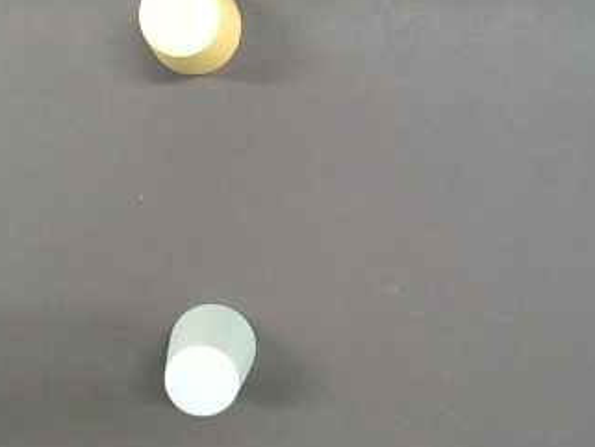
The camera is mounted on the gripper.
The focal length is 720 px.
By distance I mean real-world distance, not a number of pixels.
Please estimate how far the point at (65,127) lies from the point at (486,41). Answer: about 35.2cm
How far from the point at (178,23) is the point at (32,410)? Answer: about 37.2cm
Checking: how far is the point at (65,127) from my camera right now? Answer: about 59.0cm
If I'm looking through this camera, how far away is the point at (32,410)? Answer: about 62.9cm
